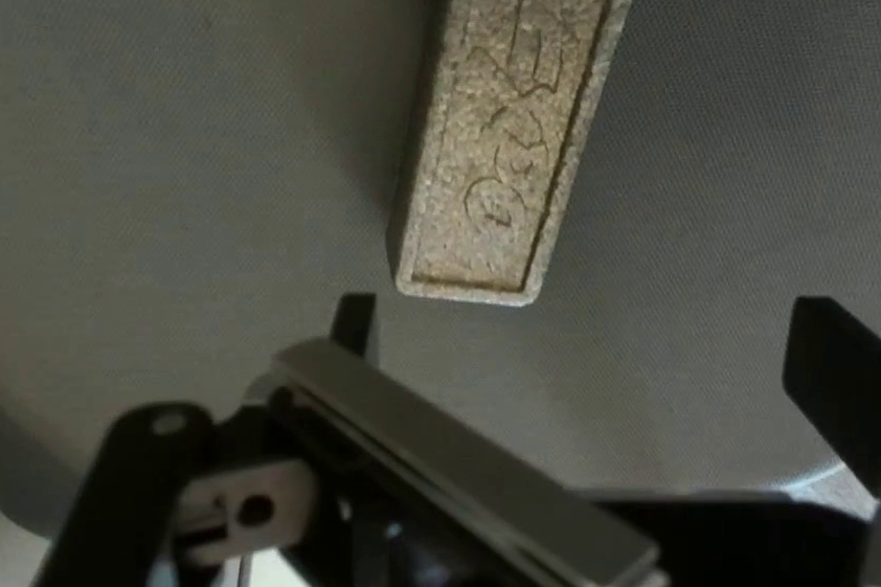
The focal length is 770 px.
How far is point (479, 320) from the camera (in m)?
0.292
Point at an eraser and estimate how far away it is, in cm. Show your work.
Position in the image: (517, 106)
Edge pixels: (428, 76), (592, 117)
Span in pixels = √((592 − 428)² + (117 − 76)²) = 169 px
Real span ≈ 4.9 cm
Depth = focal length × real span ÷ span in pixels = 770 × 4.9 ÷ 169 = 22.3 cm
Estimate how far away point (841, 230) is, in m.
0.284
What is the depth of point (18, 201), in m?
0.253
